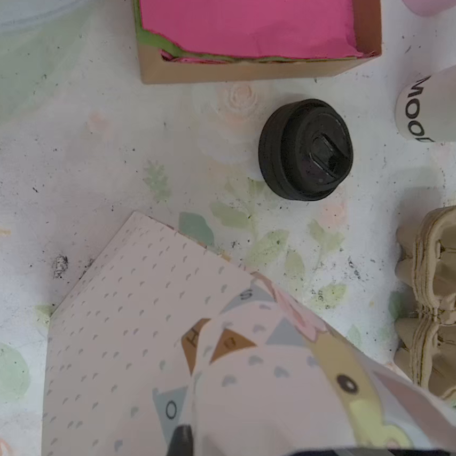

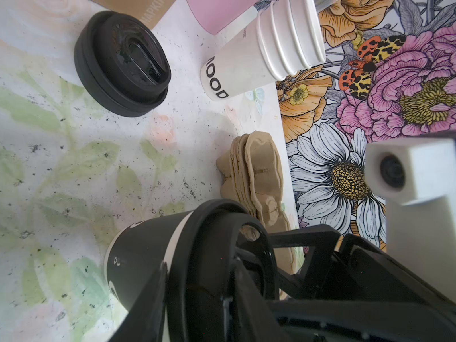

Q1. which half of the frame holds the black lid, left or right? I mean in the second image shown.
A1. left

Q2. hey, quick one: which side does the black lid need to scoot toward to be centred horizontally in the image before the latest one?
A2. left

